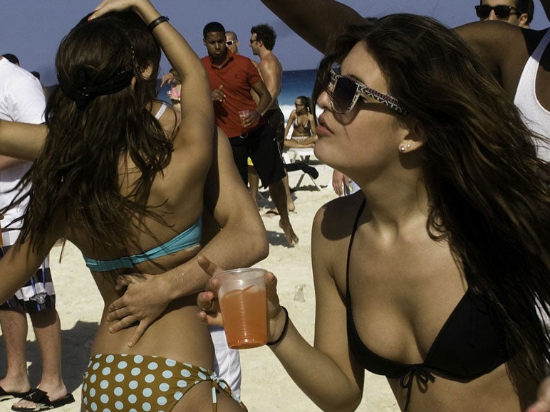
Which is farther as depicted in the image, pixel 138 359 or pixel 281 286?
pixel 281 286

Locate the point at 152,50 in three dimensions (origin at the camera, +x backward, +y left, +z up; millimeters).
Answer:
(-3120, 373, 474)

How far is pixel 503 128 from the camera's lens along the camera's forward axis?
2.16m

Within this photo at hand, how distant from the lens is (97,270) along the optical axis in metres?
3.08

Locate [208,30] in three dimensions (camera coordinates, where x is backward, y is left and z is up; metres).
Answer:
(-10.07, 0.66, 1.73)

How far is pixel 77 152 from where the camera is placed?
2.96m

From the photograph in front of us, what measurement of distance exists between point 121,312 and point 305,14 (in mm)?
957

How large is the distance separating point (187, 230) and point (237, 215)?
18cm

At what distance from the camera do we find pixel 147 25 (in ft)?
10.2

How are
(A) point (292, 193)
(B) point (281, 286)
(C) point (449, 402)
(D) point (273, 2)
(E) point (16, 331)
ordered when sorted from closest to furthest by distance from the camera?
(C) point (449, 402), (D) point (273, 2), (E) point (16, 331), (B) point (281, 286), (A) point (292, 193)

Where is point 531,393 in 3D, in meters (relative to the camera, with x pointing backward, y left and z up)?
(-2.18, -0.53, -0.39)

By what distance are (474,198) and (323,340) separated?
494 millimetres

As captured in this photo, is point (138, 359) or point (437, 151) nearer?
point (437, 151)

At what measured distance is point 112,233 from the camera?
9.61 ft

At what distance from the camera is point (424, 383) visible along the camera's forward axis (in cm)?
219

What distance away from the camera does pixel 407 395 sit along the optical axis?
2.25 m

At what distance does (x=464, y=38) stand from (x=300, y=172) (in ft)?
45.3

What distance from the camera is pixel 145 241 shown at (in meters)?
2.99

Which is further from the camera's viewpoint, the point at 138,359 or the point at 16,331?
the point at 16,331

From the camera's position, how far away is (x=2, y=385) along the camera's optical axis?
6.19m

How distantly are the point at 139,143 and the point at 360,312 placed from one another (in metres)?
0.97

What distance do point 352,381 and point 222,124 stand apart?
24.6ft

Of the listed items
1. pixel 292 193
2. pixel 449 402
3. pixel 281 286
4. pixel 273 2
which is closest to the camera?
pixel 449 402
